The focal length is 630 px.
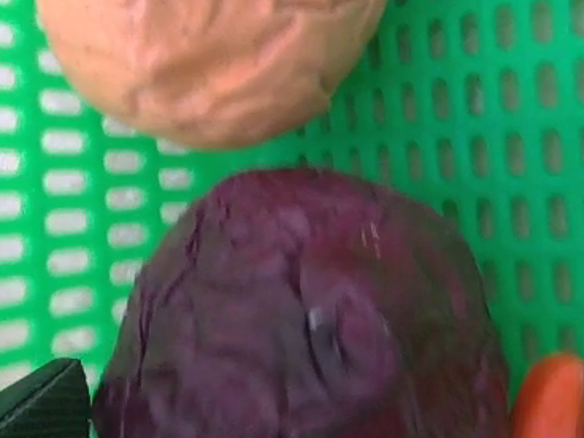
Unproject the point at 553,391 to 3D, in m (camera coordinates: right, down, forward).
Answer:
(0.043, 0.028, 0.101)

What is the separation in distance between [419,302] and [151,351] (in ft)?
0.121

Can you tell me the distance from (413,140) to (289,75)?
39mm

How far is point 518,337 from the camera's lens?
115mm

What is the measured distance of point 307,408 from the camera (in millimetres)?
77

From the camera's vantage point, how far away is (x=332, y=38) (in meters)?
0.091

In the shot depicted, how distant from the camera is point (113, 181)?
0.122 meters

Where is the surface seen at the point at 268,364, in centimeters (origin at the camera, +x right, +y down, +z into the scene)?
(-0.3, 1.8, 7.9)

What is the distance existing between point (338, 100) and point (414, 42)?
20 mm

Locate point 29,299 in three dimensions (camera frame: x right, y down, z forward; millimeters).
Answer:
(-45, 14, 111)

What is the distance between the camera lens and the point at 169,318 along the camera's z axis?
8.7cm

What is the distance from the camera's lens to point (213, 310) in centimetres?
8.4

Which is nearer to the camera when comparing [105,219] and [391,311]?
[391,311]

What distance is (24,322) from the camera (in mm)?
110

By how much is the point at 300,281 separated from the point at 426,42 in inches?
2.46

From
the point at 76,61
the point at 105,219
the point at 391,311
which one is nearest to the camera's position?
the point at 391,311

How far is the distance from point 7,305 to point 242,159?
0.056 meters

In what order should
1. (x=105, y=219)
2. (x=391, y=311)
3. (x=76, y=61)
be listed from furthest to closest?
(x=105, y=219)
(x=76, y=61)
(x=391, y=311)

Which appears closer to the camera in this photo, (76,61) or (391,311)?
(391,311)

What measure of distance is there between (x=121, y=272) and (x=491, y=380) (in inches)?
2.79

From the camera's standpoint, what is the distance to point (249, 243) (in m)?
0.086

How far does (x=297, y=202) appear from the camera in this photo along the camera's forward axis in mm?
89
